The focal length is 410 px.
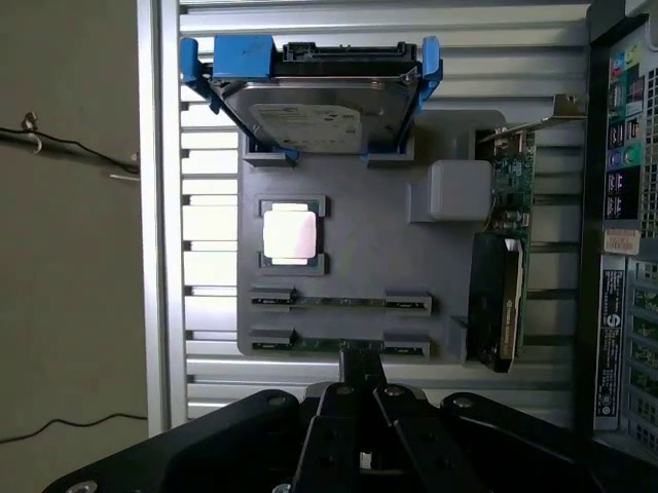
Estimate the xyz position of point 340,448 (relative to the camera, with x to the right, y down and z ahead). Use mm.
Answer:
(3, 39, 80)

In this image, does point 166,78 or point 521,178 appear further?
point 166,78

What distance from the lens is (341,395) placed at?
0.358ft

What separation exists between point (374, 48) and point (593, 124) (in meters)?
0.223

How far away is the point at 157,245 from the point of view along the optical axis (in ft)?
1.166

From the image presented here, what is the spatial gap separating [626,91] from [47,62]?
1.532 metres

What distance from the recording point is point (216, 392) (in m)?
0.363

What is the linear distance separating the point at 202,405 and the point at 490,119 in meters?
0.350

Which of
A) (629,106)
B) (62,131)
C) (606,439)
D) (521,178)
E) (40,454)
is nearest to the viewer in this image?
(521,178)

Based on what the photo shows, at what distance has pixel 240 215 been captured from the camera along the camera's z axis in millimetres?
343

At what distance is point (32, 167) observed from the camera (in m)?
1.282

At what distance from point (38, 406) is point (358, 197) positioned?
1528mm

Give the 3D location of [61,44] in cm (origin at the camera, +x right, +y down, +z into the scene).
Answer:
(-83.0, -64.4, 124.4)

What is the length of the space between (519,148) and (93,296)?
1377 millimetres

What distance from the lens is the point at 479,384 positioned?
1.142 ft

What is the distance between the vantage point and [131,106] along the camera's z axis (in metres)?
1.227

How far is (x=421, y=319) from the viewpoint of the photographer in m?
0.335

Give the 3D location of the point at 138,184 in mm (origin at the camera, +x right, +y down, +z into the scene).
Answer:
(-589, -208, 1249)

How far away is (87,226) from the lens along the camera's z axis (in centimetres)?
127.7

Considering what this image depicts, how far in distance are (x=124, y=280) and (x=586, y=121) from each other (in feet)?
4.258

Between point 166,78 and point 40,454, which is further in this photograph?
point 40,454

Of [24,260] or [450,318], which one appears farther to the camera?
[24,260]

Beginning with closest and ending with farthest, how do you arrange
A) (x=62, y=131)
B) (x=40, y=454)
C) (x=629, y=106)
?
(x=629, y=106), (x=62, y=131), (x=40, y=454)
